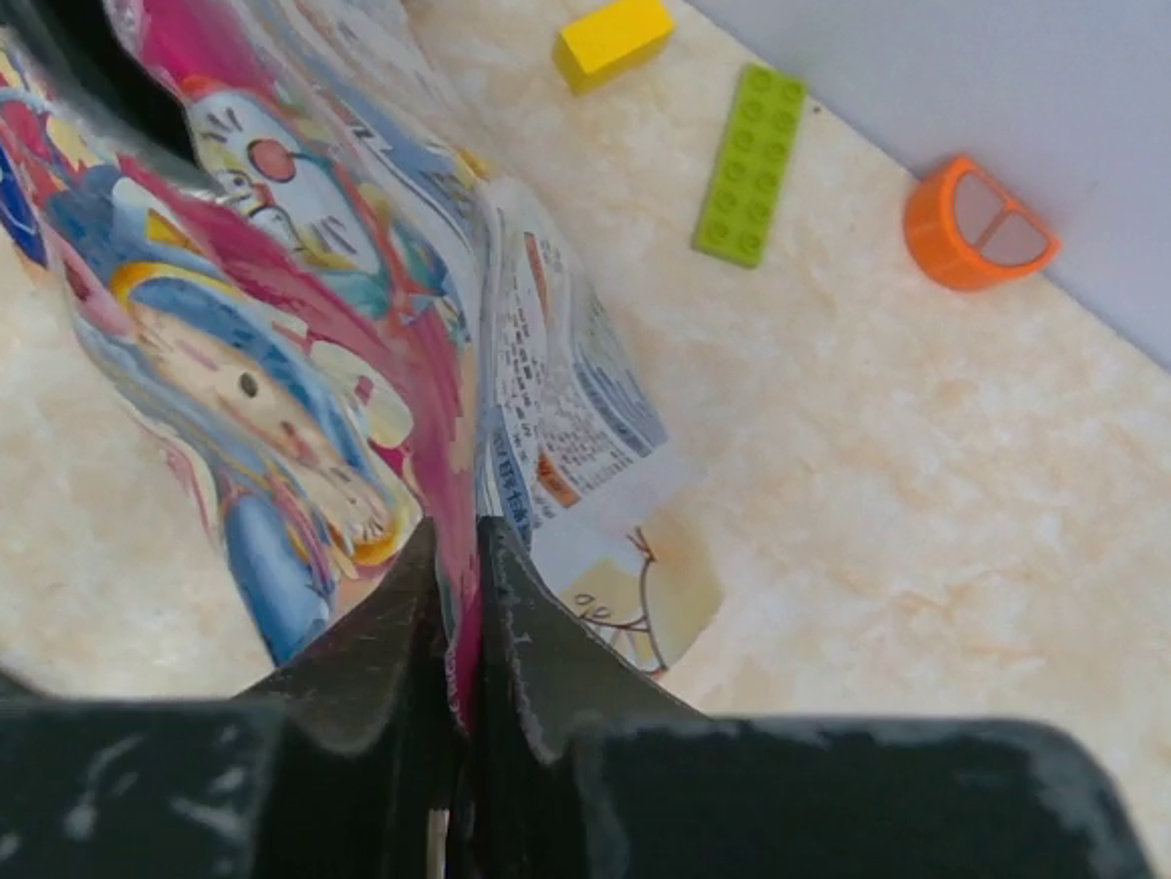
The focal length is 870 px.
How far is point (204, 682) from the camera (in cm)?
37.5
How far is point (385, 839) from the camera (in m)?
0.064
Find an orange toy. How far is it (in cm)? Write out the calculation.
Location: (978, 242)
Opposite edges: (920, 184), (1012, 277)
Apparent size = √((1012 − 920)² + (277 − 184)²) = 131 px
Physical size ≈ 6.0 cm
Distance from the camera = focal length × physical size / apparent size = 870 × 6.0 / 131 = 39.8 cm
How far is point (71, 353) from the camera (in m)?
0.383
